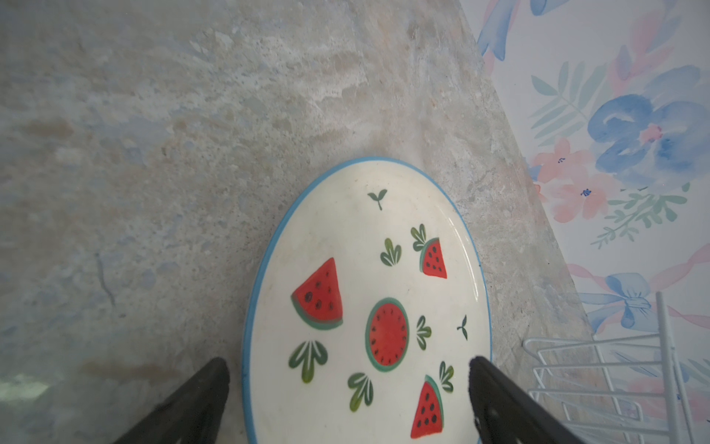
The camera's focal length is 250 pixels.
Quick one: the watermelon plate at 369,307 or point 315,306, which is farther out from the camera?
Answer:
the watermelon plate at 369,307
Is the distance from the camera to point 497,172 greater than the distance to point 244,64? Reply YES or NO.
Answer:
YES
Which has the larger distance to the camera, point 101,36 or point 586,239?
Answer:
point 586,239
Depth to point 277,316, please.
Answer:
11.8 cm
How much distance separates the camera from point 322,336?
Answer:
13.3 cm
